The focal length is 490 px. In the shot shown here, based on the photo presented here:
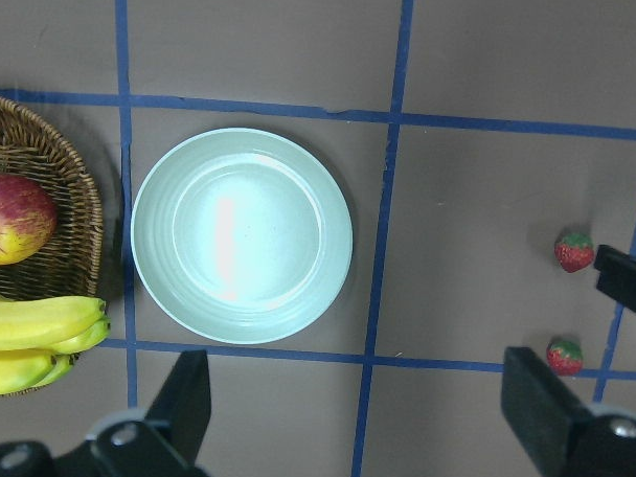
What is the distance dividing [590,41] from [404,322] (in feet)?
0.976

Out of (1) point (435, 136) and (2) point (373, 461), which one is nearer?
(1) point (435, 136)

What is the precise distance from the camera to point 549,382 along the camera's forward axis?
120 millimetres

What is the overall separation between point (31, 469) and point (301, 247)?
36.7cm

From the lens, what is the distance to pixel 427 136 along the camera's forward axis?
435mm

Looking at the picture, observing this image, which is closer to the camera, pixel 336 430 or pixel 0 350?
pixel 0 350

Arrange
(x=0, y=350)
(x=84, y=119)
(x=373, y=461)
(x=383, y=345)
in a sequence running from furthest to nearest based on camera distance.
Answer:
(x=373, y=461) > (x=383, y=345) > (x=84, y=119) > (x=0, y=350)

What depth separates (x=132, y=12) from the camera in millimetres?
412

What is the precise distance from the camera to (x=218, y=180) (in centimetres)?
43.8

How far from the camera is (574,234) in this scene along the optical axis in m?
0.440

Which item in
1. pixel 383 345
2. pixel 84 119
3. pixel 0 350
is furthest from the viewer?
pixel 383 345

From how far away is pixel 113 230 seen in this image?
0.461m

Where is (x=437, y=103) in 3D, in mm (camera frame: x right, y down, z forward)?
(105, -118, 427)

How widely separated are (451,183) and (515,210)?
0.065m

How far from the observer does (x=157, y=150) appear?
17.37 inches

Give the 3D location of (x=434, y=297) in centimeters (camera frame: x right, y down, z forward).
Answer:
(11.3, 5.7, 47.3)

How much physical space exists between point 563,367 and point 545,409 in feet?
1.311

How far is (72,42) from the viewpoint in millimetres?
419

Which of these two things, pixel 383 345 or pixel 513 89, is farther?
pixel 383 345

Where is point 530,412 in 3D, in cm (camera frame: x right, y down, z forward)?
(5.4, 4.4, 12.4)

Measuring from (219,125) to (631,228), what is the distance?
15.39 inches

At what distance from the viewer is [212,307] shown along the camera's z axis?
0.464m

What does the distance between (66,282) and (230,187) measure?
0.598 feet
